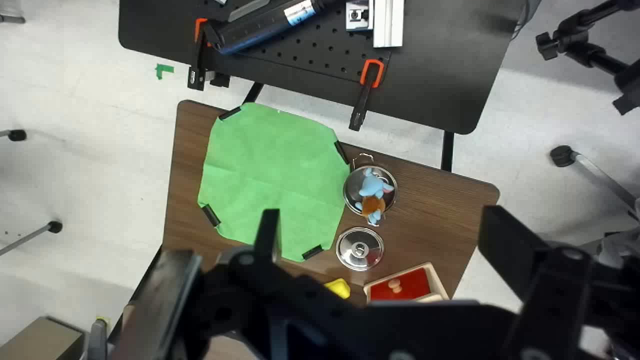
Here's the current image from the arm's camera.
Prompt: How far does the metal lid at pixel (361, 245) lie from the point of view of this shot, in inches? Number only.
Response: 29

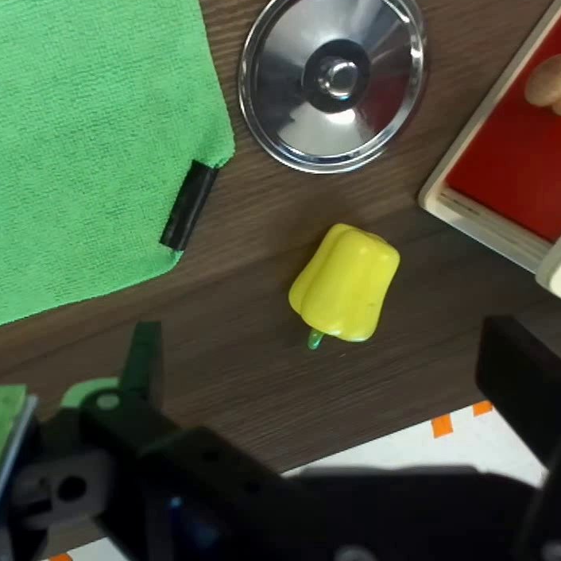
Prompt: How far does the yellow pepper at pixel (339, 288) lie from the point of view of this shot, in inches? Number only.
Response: 12

